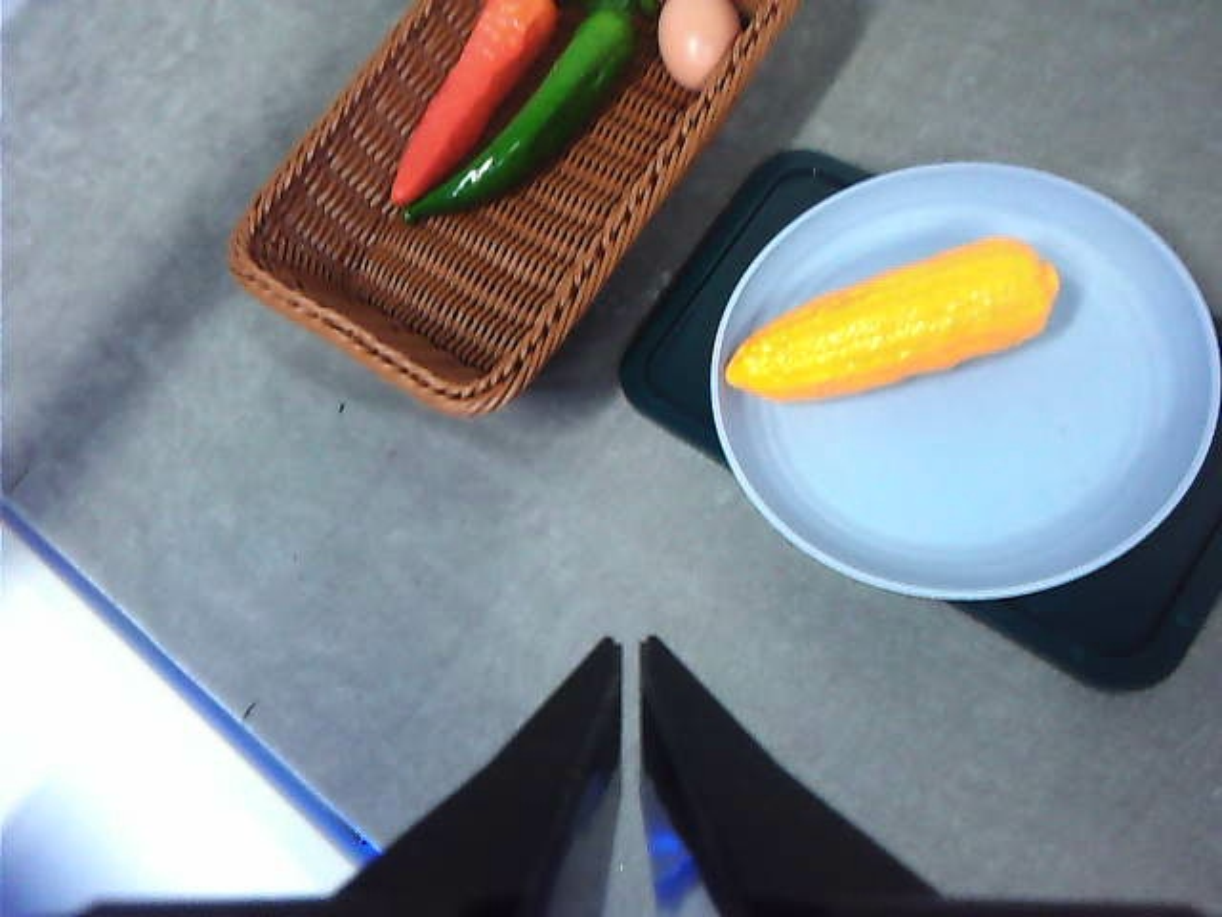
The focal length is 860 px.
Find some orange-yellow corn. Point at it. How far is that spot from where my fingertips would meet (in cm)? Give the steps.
Where the fingertips would meet: pixel (633, 662), depth ≈ 12.3 cm
Orange-yellow corn: pixel (894, 319), depth ≈ 35.2 cm
Ahead = object depth − fingertip depth = 35.2 − 12.3 = 22.9 cm
Right of the fingertips ≈ 10.8 cm
Down from the fingertips ≈ -8.5 cm
Total distance = √(ahead² + right² + down²) = √(22.9² + 10.8² + (-8.5)²) = 26.7 cm
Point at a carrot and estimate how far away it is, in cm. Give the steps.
Pixel: (474, 92)
Edge pixels: (442, 84), (495, 114)
Apparent size = √((495 − 442)² + (114 − 84)²) = 61 px
Real size ≈ 3.3 cm
Depth = focal length × real size / apparent size = 860 × 3.3 / 61 = 46.5 cm
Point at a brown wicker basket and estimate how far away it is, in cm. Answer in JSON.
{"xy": [478, 266], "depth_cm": 46.4}
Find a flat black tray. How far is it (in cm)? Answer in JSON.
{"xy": [1089, 629], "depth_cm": 33.9}
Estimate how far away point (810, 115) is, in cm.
46.0
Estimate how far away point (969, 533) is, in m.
0.358
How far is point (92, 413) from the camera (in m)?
0.507
